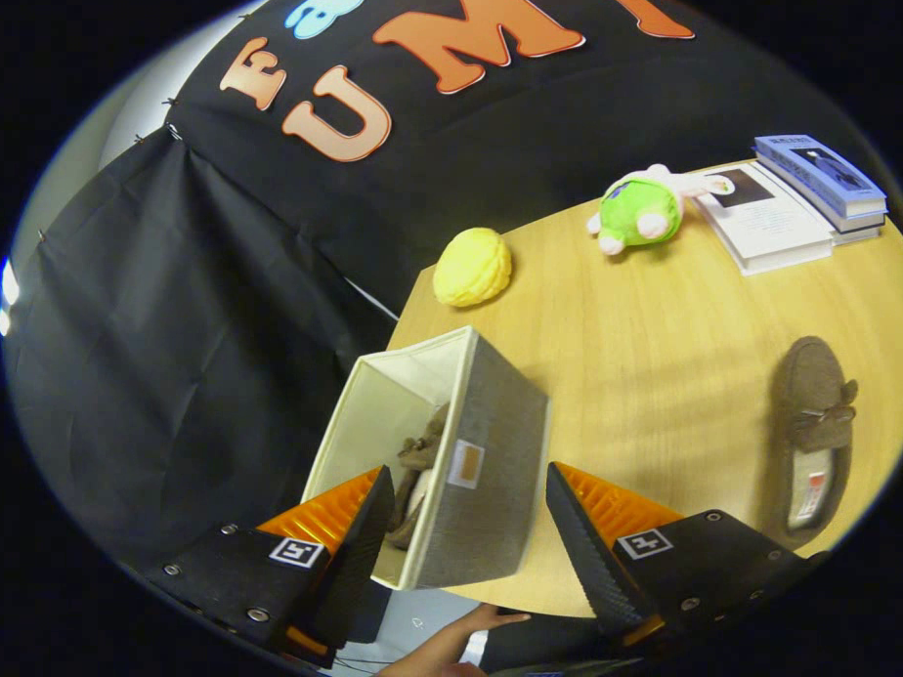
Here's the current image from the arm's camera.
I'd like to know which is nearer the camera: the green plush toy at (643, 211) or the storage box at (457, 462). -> The storage box.
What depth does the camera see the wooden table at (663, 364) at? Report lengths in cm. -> 31.6 centimeters.
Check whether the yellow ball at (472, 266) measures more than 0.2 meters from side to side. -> No.
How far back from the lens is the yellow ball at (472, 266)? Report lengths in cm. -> 54.9 centimeters.
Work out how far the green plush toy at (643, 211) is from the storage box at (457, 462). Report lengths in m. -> 0.393 meters.
